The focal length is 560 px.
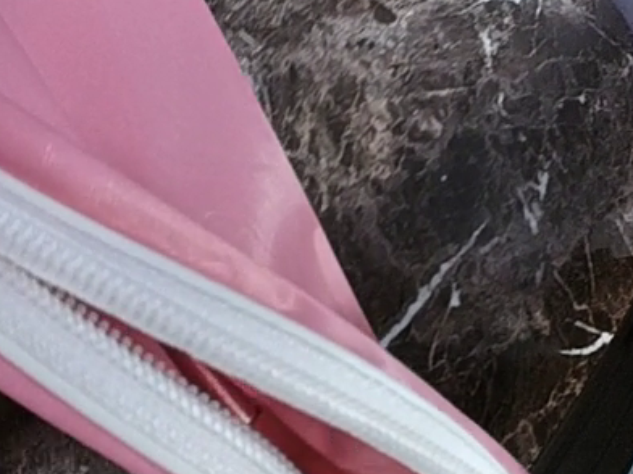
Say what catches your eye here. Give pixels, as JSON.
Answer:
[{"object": "bag", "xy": [62, 54]}]

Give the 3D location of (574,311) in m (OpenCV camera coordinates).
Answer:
(0.151, 0.044, 0.299)

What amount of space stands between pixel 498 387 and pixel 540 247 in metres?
0.086

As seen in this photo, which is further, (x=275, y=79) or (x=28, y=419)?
(x=275, y=79)

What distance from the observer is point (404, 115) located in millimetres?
268

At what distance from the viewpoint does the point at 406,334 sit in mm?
241

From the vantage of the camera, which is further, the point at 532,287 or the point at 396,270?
the point at 532,287

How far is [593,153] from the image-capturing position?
1.125 feet

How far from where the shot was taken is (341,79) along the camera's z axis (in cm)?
25.5

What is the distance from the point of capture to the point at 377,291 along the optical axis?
0.784 feet

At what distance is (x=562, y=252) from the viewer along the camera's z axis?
0.999 feet

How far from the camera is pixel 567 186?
0.321 meters

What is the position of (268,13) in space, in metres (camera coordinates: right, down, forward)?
(-0.022, -0.104, 0.244)

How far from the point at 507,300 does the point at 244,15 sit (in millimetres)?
192

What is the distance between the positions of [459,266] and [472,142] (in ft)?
0.231

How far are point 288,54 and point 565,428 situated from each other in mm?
247

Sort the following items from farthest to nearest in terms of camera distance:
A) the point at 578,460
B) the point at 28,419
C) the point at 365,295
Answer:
1. the point at 578,460
2. the point at 365,295
3. the point at 28,419

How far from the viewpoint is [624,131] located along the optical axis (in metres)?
0.372
